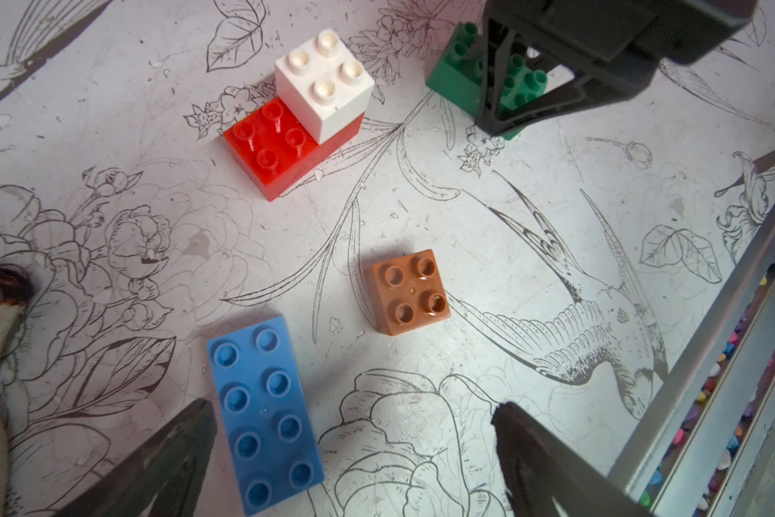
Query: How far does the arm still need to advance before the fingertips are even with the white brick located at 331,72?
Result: 8.4 centimeters.
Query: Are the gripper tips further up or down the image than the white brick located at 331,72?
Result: In the image, the gripper tips appear further down.
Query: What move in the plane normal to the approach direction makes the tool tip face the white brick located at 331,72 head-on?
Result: 1.1 centimeters left and 9.7 centimeters up in the gripper frame.
